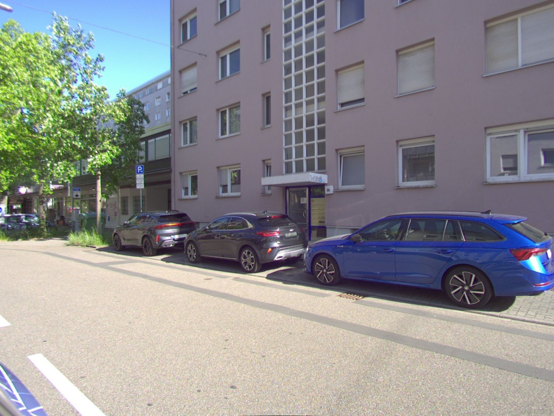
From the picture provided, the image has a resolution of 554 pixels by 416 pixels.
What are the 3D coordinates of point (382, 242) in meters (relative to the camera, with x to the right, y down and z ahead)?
(1.93, 0.62, 6.31)

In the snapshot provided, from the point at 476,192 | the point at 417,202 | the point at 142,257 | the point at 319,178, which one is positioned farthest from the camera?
the point at 142,257

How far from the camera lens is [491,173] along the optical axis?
9124mm

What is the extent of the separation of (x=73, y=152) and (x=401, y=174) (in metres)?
16.8

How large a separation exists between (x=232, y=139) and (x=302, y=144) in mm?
4126

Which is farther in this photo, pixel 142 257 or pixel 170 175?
pixel 170 175

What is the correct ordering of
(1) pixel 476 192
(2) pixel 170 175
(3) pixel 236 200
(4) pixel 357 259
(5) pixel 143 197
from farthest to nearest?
(5) pixel 143 197
(2) pixel 170 175
(3) pixel 236 200
(1) pixel 476 192
(4) pixel 357 259

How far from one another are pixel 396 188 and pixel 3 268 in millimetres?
11995

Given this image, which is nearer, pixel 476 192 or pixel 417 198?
pixel 476 192

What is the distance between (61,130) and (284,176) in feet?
39.0

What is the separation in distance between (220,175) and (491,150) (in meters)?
11.5

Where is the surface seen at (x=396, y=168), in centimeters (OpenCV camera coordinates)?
(370, -118, 1065)

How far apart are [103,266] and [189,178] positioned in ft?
29.9

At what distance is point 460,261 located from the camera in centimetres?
538

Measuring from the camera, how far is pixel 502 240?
5176mm

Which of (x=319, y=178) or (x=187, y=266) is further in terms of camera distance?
(x=319, y=178)

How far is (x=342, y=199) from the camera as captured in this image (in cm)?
1197

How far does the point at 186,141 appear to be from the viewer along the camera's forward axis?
19.4 meters

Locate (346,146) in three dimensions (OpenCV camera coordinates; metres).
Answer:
(2.40, -2.07, 11.85)

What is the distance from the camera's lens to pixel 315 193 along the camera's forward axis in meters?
15.6

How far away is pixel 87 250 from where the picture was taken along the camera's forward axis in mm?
15673

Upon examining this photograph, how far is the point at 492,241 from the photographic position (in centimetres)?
524

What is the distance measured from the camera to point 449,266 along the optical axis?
17.8 ft
